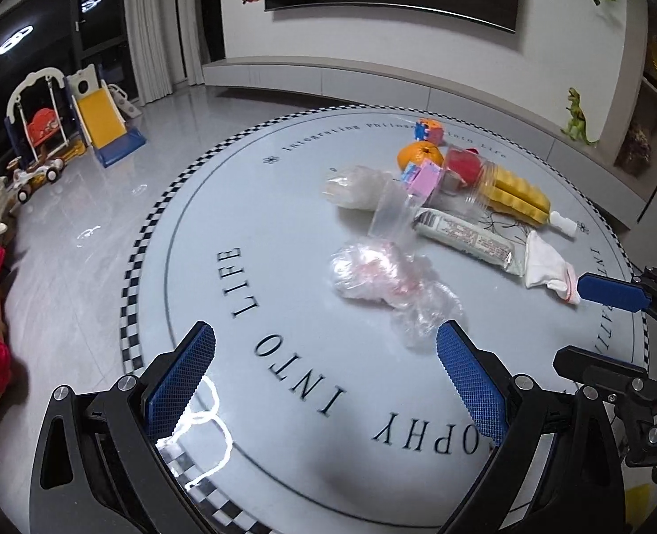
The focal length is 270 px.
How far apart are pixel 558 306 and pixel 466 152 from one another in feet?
0.825

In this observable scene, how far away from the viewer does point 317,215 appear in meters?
0.298

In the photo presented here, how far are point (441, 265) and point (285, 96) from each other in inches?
87.43

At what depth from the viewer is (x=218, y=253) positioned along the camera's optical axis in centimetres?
26.0

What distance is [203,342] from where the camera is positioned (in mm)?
98

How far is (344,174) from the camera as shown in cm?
24.5

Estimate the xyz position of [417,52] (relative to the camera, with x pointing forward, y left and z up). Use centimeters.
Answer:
(113.5, -51.0, 120.1)

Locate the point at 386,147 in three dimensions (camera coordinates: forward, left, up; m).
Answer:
(0.413, -0.096, 0.196)

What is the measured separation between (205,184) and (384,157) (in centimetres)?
26.5

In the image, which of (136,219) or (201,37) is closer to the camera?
(136,219)

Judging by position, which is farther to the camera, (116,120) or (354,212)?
(116,120)

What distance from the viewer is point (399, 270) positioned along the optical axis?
0.203 metres

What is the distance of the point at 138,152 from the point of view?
1.369m

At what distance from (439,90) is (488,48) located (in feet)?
1.469

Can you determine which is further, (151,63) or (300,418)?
(151,63)

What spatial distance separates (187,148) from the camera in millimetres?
1339

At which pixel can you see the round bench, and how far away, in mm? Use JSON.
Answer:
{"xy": [282, 415], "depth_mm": 167}

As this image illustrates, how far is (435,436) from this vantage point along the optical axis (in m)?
0.155
